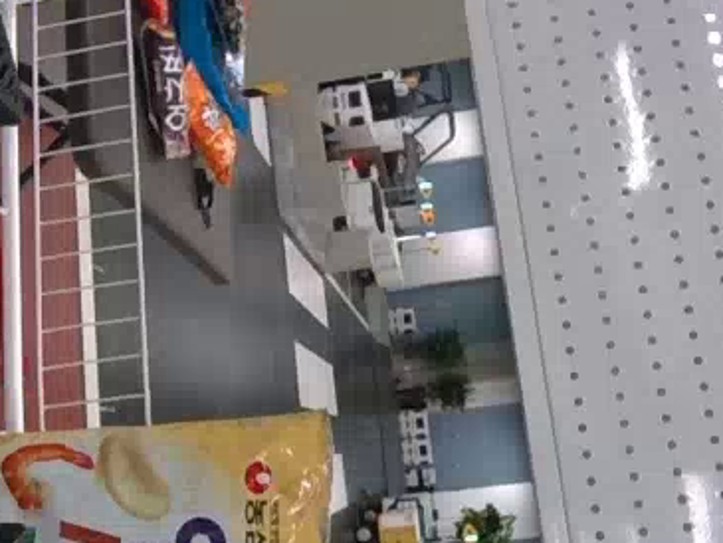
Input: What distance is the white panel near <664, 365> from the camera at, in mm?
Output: approx. 475 millimeters
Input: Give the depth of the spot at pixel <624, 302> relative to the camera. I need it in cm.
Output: approx. 48.6 centimeters
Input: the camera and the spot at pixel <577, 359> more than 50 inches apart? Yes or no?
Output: no
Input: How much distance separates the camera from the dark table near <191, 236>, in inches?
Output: approx. 62.2 inches
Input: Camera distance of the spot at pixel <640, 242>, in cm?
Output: approx. 49.3 centimeters
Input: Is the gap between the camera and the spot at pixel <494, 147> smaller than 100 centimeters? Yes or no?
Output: yes
